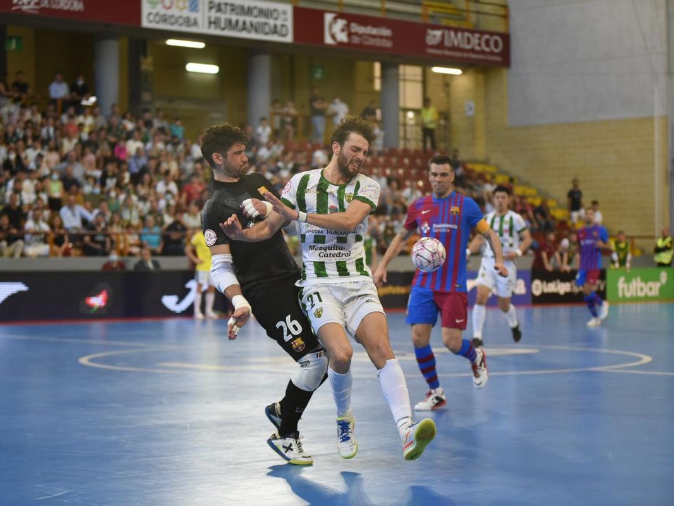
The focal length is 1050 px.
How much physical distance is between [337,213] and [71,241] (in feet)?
55.4

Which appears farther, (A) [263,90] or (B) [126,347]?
(A) [263,90]

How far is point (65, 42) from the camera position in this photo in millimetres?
35899

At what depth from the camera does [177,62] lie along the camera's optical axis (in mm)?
37876

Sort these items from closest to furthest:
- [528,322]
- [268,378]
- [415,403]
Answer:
[415,403] → [268,378] → [528,322]

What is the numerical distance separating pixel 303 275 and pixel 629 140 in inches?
1209

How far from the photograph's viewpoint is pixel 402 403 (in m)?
7.07

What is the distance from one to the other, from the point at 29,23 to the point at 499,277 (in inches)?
686

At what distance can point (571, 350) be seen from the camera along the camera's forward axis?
15.5 meters

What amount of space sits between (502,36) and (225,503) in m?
34.3

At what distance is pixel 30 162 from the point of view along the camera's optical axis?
23939 millimetres

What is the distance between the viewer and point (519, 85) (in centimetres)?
3892

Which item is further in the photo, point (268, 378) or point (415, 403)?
point (268, 378)

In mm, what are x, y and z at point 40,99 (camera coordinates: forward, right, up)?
(29269, -8288, 4277)

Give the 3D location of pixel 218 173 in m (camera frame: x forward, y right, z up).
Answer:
(7.65, -0.87, 0.58)

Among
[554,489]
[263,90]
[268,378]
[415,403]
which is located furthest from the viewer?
[263,90]

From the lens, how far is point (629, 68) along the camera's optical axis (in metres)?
36.1

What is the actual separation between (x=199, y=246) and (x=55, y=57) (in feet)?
52.0

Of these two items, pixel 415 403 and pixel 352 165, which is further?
pixel 415 403

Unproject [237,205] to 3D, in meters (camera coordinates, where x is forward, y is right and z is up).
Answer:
(7.49, -0.71, 0.34)

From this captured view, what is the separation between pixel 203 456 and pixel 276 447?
554 mm

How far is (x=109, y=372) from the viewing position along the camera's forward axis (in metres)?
12.9

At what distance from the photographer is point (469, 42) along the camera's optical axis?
3718 cm
